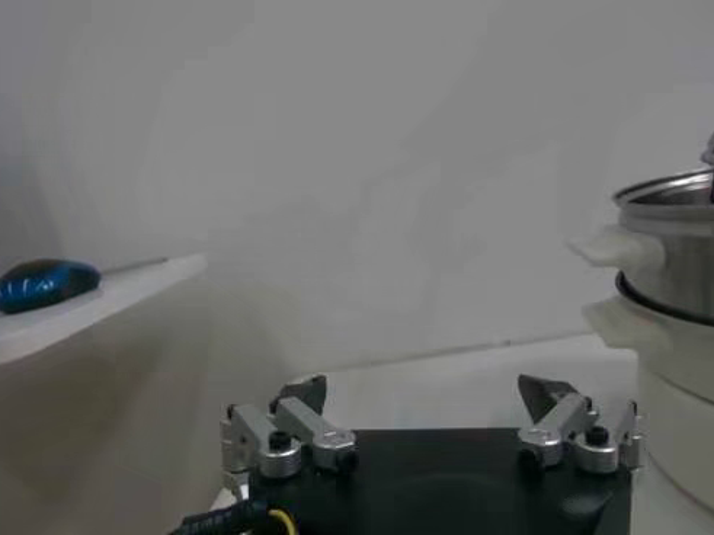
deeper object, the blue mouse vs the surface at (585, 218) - The surface at (585, 218).
